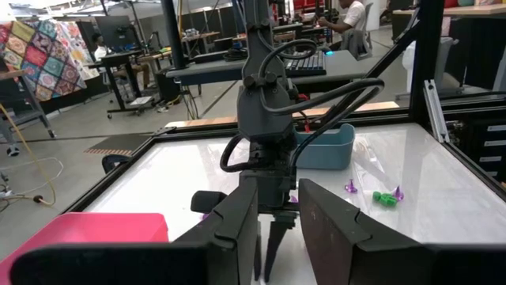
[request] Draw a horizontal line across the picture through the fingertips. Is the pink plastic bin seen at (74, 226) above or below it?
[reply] The pink plastic bin seen at (74, 226) appears below the fingertips in the picture.
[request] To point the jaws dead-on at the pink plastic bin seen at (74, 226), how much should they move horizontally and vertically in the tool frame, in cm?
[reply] It's 28.7 cm left and 19.5 cm down.
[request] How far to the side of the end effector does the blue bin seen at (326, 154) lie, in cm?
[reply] Estimate: 12.2 cm right.
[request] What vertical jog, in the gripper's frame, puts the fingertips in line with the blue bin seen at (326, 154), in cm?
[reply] You'd move 12.6 cm down.
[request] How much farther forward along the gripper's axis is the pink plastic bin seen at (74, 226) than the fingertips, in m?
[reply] It's 0.224 m.
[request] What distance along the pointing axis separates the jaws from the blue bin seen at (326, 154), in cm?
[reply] 35.1 cm from the fingertips.
